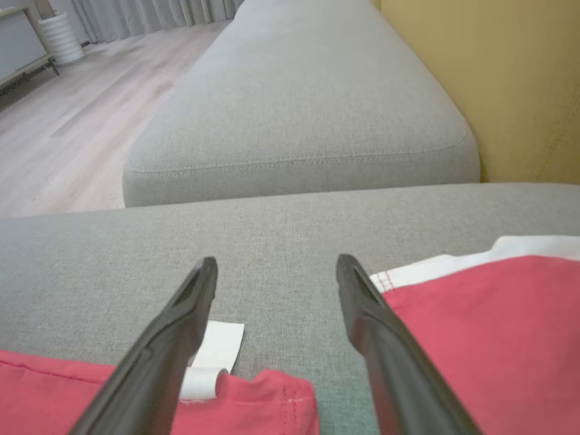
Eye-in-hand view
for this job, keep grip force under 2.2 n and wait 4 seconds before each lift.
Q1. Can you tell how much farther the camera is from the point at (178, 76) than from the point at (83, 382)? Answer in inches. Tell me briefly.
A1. by 68.4 inches

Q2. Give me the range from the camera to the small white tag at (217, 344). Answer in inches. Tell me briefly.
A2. Roughly 6.9 inches from the viewpoint.

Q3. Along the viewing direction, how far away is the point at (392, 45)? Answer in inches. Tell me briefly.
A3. Depth: 26.5 inches.

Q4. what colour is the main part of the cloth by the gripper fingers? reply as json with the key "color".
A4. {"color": "red"}

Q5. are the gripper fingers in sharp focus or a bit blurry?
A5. the gripper fingers look a bit blurry.

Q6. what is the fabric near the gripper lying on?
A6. a padded seat

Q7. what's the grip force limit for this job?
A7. the grip force has to stay under 2.2 n.

